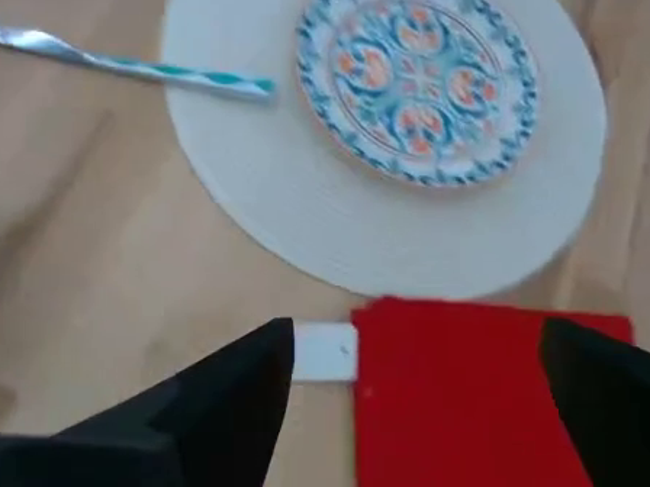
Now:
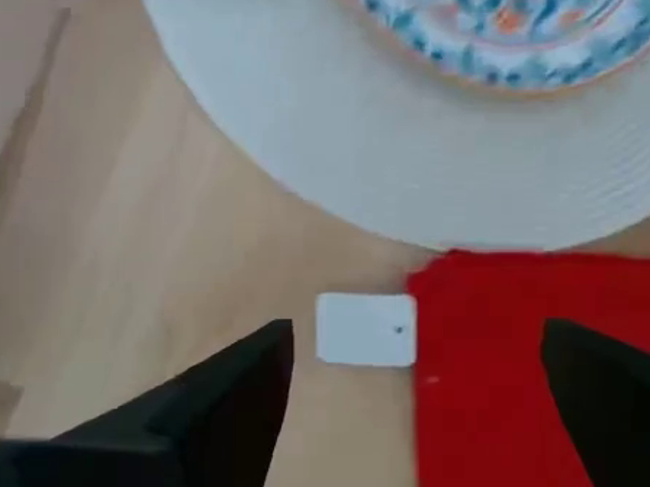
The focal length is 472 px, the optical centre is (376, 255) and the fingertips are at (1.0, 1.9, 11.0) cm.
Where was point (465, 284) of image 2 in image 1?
[397, 318]
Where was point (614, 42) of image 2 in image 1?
[491, 164]
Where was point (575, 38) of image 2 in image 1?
[466, 159]
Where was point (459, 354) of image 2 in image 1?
[390, 372]
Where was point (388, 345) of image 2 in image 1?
[336, 362]
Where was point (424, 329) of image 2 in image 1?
[364, 352]
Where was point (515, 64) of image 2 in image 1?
[428, 172]
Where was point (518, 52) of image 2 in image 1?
[429, 165]
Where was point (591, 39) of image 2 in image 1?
[476, 161]
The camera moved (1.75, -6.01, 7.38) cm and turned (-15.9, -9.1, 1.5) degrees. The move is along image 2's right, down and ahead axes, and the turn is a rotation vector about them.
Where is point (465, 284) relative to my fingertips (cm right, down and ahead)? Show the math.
In image 1: (397, 318)
Lens distortion: small
With the camera's turn undone = (397, 318) rotated by (15.9, 9.1, -1.5) degrees = (474, 184)
Parallax in y = 184 - 284 = -100 px
Pixels from centre = 184 - 255 = -71 px
Depth = (focal length * move down - pixels from centre * move ahead) / parallax = (472 * (-6.01) - (-71) * 7.38) / (-100) = (-2836.72 - (-523.98)) / (-100) = -2312.74 / (-100) = 23.1 cm
Right of the camera = (x - centre x) * depth / focal length = (465 - 376) * 23.1 / 472 = 4.4 cm
Down from the camera = (y - centre y) * depth / focal length = (284 - 255) * 23.1 / 472 = 1.4 cm
From the fingertips = (right, down, depth) - fingertips = (4.4, 1.4, 23.1) - (1.0, 1.9, 11.0) = (3.4, -0.5, 12.1) cm
Between the fingers? no
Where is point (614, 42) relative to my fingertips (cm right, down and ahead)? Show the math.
In image 1: (491, 164)
Lens distortion: small
With the camera's turn undone = (491, 164) rotated by (15.9, 9.1, -1.5) degrees = (587, 1)
Parallax in y = 1 - 42 = -41 px
Pixels from centre = 1 - 255 = -254 px
Depth = (focal length * move down - pixels from centre * move ahead) / parallax = (472 * (-6.01) - (-254) * 7.38) / (-41) = (-2836.72 - (-1874.52)) / (-41) = -962.2 / (-41) = 23.5 cm
Right of the camera ~ 12.0 cm
Down from the camera ~ -10.8 cm
From the fingertips = (right, down, depth) - fingertips = (12.0, -10.8, 23.5) - (1.0, 1.9, 11.0) = (11.0, -12.7, 12.5) cm
Between the fingers? no
